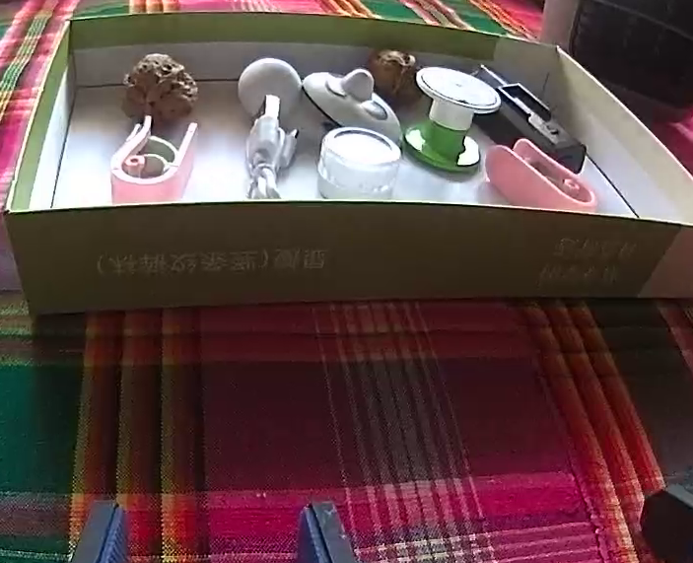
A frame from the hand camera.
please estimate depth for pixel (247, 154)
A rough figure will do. ~8 inches.
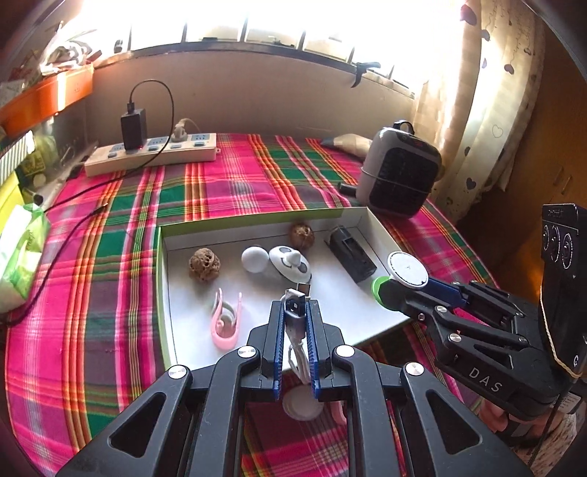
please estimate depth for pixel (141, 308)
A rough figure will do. ~6 inches.
